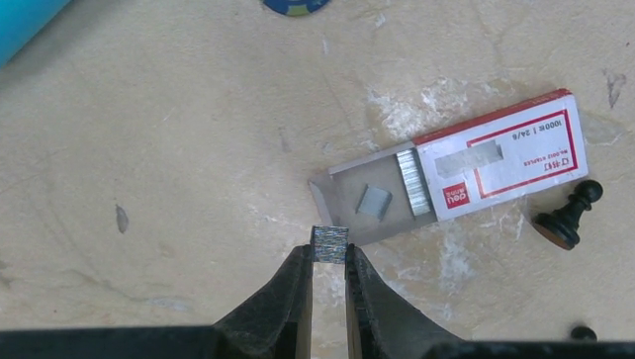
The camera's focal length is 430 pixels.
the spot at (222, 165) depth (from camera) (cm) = 20
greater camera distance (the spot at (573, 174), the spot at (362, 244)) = spot at (362, 244)
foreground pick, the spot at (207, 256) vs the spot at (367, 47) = spot at (367, 47)
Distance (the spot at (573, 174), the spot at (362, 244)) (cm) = 10
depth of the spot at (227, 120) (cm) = 20
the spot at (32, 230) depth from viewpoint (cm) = 22
